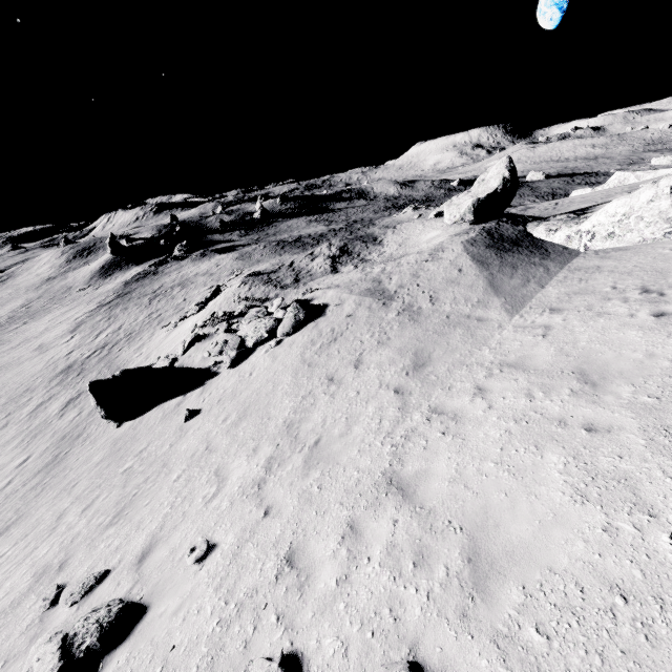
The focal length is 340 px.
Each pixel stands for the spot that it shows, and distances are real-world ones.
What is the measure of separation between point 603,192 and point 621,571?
131ft

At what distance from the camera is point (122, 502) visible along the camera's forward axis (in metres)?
9.82

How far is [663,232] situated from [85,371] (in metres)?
33.6

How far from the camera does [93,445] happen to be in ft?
48.6

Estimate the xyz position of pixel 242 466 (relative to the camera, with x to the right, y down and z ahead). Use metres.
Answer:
(-2.43, 3.39, 8.70)

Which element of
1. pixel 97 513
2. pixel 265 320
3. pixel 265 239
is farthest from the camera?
pixel 265 239

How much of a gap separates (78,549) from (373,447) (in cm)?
816

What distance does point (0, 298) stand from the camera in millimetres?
68938

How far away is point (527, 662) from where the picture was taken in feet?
10.6

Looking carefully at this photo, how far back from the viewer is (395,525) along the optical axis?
5.32 m

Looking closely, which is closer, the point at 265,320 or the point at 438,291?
the point at 438,291

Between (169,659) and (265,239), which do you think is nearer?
(169,659)

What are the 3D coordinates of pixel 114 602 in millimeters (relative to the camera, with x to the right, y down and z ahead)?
(-4217, 5078, 6410)

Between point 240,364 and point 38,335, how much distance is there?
39317 millimetres

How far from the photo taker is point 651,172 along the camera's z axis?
110 feet

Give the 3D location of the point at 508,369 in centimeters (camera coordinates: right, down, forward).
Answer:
(407, 78, 791)

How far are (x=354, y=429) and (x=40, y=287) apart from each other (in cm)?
8395

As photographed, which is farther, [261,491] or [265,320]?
[265,320]

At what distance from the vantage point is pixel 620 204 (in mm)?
11875

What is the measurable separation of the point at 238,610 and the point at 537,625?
164 inches

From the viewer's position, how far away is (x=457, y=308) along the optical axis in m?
11.8

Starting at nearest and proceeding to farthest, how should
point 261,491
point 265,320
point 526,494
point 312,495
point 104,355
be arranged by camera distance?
point 526,494, point 312,495, point 261,491, point 265,320, point 104,355

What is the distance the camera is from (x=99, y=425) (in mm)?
16719
